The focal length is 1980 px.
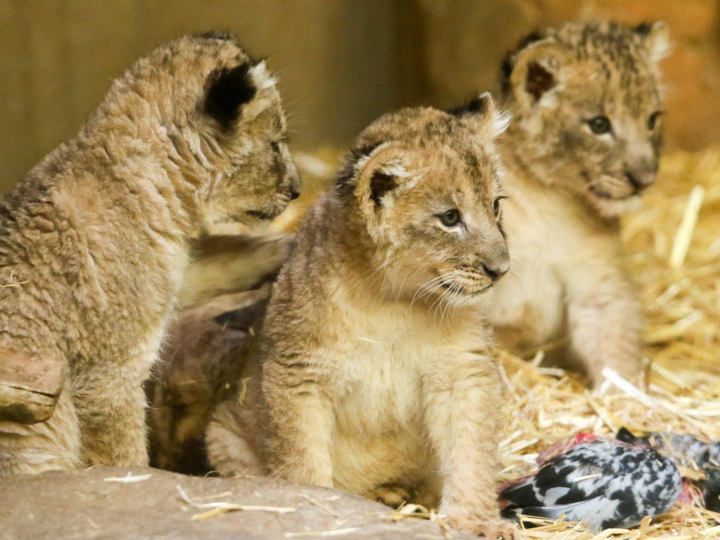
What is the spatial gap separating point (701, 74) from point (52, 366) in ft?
43.2

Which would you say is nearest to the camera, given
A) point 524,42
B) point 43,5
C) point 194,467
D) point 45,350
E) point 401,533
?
point 401,533

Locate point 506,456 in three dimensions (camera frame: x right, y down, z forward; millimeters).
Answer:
(771, 985, 10422)

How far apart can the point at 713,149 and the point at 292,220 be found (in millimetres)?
6600

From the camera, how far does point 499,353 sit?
12.9 meters

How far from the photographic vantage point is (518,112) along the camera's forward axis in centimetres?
1239

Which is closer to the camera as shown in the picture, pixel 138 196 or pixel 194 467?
pixel 138 196

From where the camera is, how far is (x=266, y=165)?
9395mm

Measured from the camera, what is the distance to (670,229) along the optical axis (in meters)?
17.0

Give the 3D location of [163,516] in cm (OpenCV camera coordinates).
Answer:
(-69, 86, 693)

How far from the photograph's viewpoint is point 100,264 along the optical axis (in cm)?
852

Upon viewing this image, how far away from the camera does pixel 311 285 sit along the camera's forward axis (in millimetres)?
8638

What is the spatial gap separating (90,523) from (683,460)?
154 inches

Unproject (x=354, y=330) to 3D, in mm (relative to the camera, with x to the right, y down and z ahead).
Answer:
(-24, 258, 8476)

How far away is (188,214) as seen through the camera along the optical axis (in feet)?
29.9

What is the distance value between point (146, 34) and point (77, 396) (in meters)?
9.15

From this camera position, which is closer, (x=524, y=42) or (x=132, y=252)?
(x=132, y=252)

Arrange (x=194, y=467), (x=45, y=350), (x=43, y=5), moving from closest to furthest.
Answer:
(x=45, y=350), (x=194, y=467), (x=43, y=5)

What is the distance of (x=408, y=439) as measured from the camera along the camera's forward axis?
9.06 meters

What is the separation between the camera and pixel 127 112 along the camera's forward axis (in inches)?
355

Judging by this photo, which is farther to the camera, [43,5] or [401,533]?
[43,5]

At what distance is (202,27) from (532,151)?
239 inches

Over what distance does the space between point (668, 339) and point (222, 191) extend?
19.7 ft
